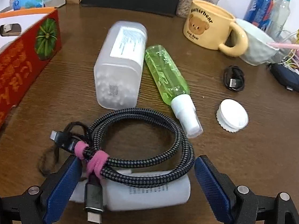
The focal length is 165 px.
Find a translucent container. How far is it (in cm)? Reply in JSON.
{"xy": [120, 66], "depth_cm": 11.9}
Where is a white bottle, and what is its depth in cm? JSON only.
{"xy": [141, 192], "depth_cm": 10.2}
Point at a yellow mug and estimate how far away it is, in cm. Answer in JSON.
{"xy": [211, 30], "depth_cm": 24.9}
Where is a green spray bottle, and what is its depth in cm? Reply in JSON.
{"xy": [169, 79], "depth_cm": 17.3}
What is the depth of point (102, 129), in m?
0.139
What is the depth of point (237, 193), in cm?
6.5
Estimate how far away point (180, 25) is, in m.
0.332
